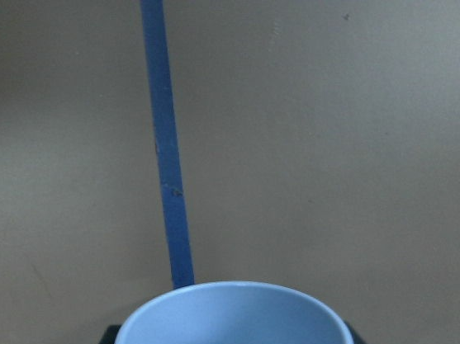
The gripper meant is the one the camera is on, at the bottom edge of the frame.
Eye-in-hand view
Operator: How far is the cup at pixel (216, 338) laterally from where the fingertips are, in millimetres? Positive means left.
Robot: 4
